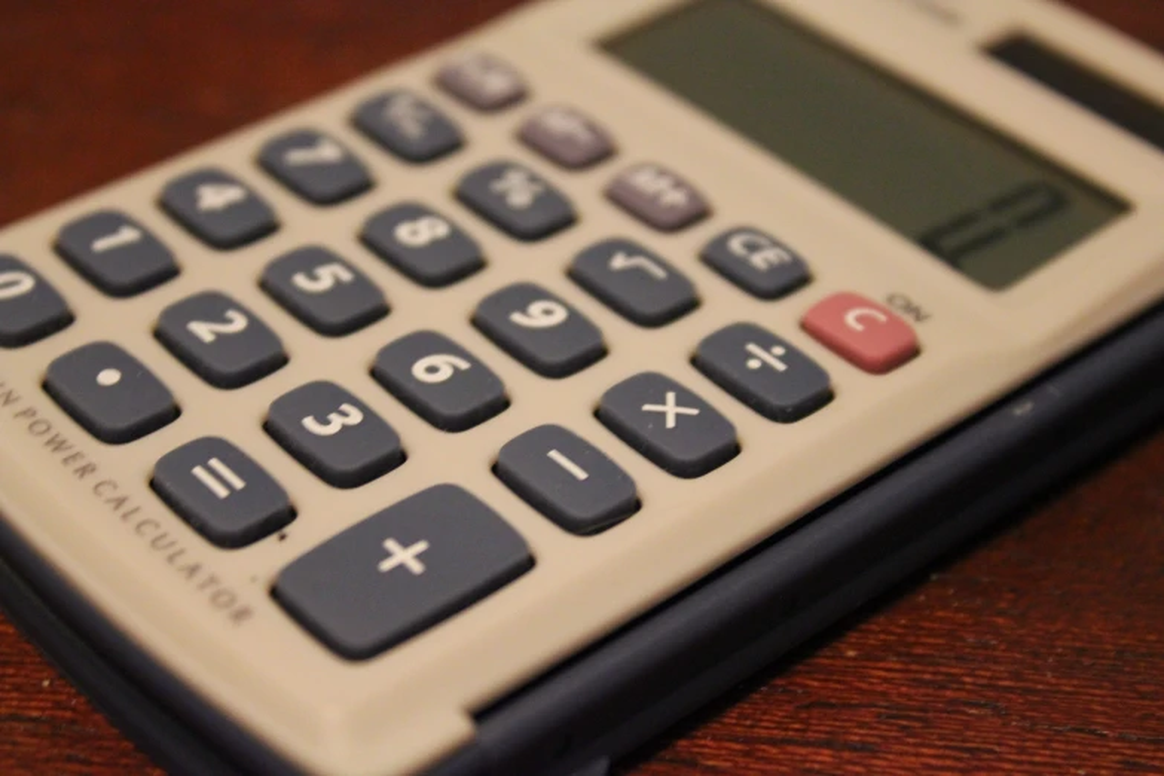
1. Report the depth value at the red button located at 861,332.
8.3 inches
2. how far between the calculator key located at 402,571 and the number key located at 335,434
0.7 inches
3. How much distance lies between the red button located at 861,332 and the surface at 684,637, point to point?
1.5 inches
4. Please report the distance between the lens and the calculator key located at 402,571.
7.4 inches
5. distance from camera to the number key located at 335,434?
7.9 inches
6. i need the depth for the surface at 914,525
8.1 inches
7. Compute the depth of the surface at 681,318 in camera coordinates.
8.5 inches
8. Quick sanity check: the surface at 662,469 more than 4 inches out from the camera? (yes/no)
yes
